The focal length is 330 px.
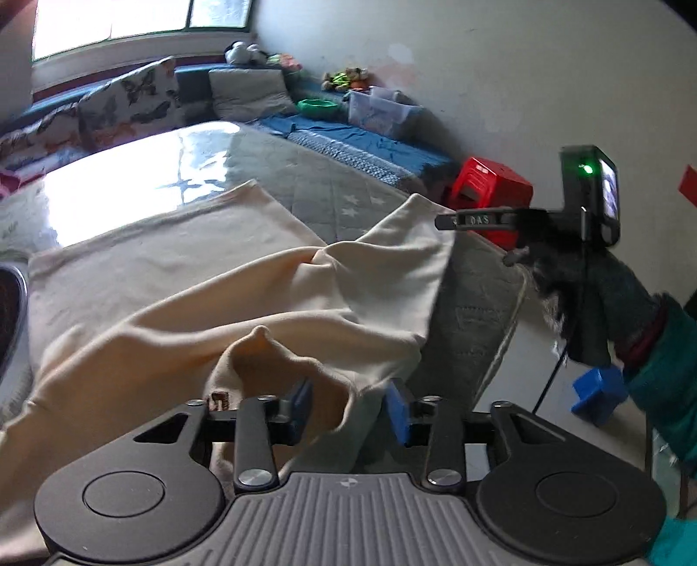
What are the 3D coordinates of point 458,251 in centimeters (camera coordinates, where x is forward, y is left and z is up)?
(36.7, -12.9, 6.3)

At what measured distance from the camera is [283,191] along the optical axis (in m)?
0.39

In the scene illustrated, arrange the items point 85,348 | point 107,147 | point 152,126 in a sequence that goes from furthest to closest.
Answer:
point 152,126, point 107,147, point 85,348

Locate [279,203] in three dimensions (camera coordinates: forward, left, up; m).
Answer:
(0.346, 0.080, 0.114)

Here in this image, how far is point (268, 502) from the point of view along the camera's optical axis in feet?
0.17

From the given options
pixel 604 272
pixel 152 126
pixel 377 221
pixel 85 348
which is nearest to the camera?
pixel 85 348

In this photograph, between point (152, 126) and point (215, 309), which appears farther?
point (152, 126)

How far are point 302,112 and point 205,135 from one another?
66.65 inches

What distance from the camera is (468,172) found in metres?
1.47

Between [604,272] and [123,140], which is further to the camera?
[123,140]

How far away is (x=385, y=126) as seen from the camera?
1.84 metres

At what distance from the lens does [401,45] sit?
1.69 m

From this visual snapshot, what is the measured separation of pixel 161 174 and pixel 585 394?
160.4cm

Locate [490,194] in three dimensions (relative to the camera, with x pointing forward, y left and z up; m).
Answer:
(1.345, -0.652, 0.512)

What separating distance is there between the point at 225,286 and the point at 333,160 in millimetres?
365

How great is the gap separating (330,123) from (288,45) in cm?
118.8

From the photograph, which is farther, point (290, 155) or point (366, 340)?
point (290, 155)

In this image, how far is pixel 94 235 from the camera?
0.26 meters

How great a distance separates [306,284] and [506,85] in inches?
81.61

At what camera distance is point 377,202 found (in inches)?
16.38

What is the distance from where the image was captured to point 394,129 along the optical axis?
1.83m

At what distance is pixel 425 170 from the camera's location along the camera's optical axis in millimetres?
1550

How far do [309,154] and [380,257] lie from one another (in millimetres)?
326
